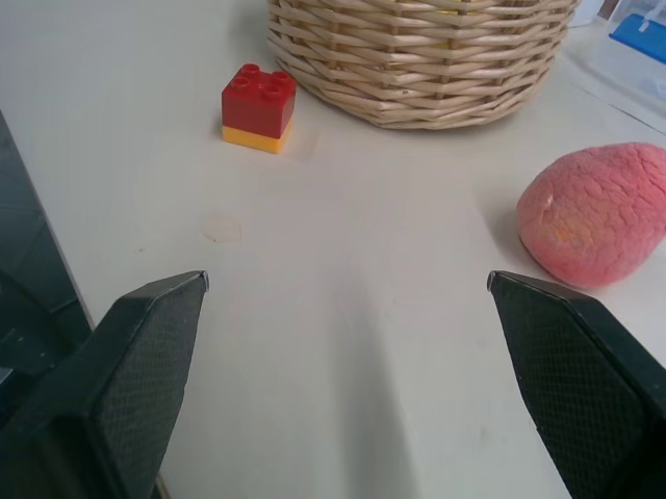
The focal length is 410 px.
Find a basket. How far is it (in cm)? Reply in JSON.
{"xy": [435, 64], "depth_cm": 21.8}
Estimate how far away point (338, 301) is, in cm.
17.2
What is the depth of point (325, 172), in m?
0.223
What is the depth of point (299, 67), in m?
0.253
